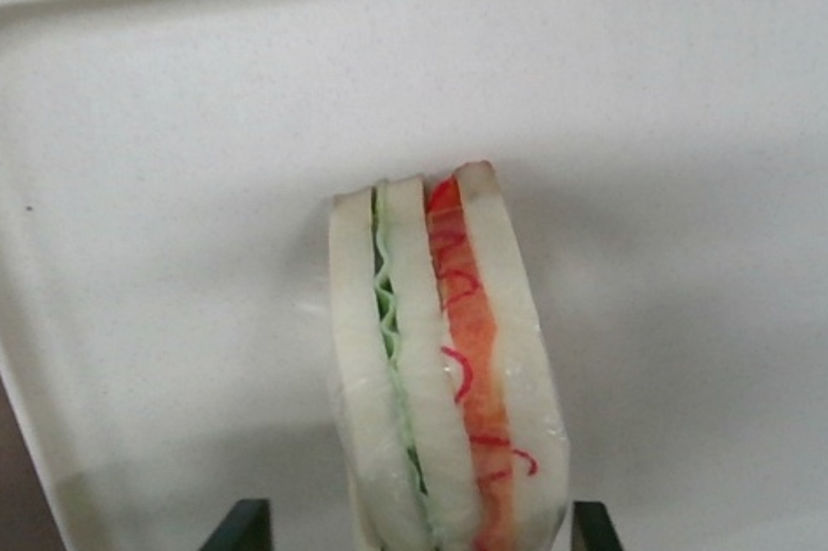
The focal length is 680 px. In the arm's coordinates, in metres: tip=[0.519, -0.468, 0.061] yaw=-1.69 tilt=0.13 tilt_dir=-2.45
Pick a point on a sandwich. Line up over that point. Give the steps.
Sandwich: pixel (445, 453)
Spot straight below the gripper: (425, 523)
Offset right in the image ≈ 0.004 m
Offset up in the image ≈ 0.027 m
Image right, in the arm's axes = (cos(yaw), sin(yaw)) = (cos(-1.69), sin(-1.69)) = (-0.119, -0.993)
Image up, in the arm's axes = (-sin(yaw), cos(yaw)) = (0.993, -0.119)
Move = offset right × image right + offset up × image up = 0.004 × (-0.119, -0.993) + 0.027 × (0.993, -0.119) = (0.026, -0.007) m
New position = tip + move = (0.519, -0.468) + (0.026, -0.007) = (0.545, -0.475) m
Length of the move = √(0.026² + (-0.007)²) = 0.027 m
Lined up before moving (within 0.02 m)? 0.027 ≥ 0.02, so no
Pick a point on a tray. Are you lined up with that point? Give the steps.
Tray: pixel (785, 140)
Spot straight below the gripper: (425, 523)
Offset right in the image ≈ 0.112 m
Offset up in the image ≈ 0.088 m
Image right, in the arm's axes = (cos(yaw), sin(yaw)) = (cos(-1.69), sin(-1.69)) = (-0.119, -0.993)
Image up, in the arm's axes = (-sin(yaw), cos(yaw)) = (0.993, -0.119)
Move = offset right × image right + offset up × image up = 0.112 × (-0.119, -0.993) + 0.088 × (0.993, -0.119) = (0.074, -0.122) m
New position = tip + move = (0.519, -0.468) + (0.074, -0.122) = (0.593, -0.590) m
Length of the move = √(0.074² + (-0.122)²) = 0.143 m
Lined up (within 0.02 m)? 0.143 ≥ 0.02, so no
